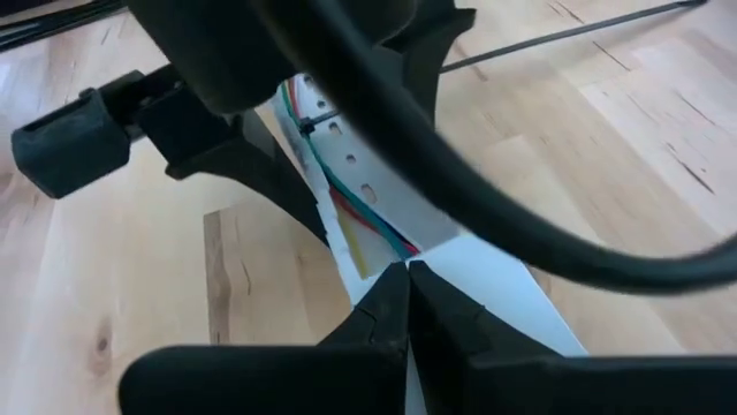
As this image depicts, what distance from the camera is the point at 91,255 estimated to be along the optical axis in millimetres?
174

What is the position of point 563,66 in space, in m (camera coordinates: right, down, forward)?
(0.099, -0.073, 0.190)

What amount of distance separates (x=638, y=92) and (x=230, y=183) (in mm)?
200

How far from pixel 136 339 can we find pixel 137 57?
0.632 feet

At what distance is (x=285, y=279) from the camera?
0.15 meters

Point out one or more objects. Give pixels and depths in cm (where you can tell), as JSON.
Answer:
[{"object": "wires", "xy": [349, 197]}, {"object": "small black band", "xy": [305, 123]}, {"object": "loose black strip", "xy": [576, 31], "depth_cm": 20.1}]

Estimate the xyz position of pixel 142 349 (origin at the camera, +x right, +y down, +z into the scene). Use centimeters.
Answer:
(-9.2, 5.6, 14.8)

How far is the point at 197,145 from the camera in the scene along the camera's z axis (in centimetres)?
11.7

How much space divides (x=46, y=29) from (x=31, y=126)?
25.6cm

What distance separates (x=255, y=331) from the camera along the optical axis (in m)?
0.15

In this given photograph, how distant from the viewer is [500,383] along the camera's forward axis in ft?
0.16

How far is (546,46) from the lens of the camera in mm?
198

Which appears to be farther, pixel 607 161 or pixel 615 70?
pixel 615 70

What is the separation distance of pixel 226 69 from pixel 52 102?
0.24m

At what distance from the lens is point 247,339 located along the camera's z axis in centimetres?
14.4

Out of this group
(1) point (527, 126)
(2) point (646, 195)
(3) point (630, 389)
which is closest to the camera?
(3) point (630, 389)

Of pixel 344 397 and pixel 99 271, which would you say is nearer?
pixel 344 397

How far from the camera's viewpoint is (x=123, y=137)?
0.11m
